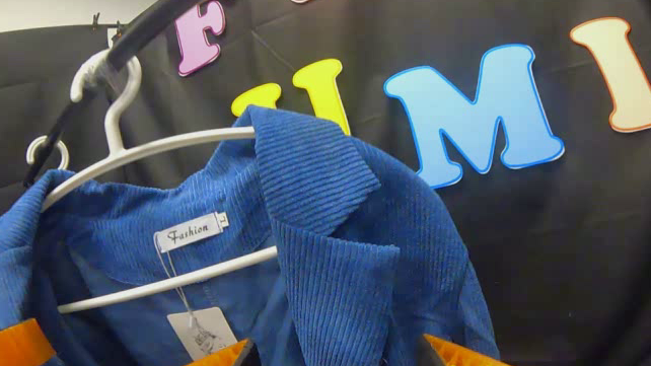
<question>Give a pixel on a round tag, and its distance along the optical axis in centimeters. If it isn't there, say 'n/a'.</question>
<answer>n/a</answer>
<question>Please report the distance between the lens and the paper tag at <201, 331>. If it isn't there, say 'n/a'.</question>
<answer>Around 20.5 centimetres.</answer>
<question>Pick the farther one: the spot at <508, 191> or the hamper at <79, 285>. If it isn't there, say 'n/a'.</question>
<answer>n/a</answer>
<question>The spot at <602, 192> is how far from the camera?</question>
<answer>Around 51.2 centimetres.</answer>
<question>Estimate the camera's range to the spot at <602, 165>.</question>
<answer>Around 50.6 centimetres.</answer>
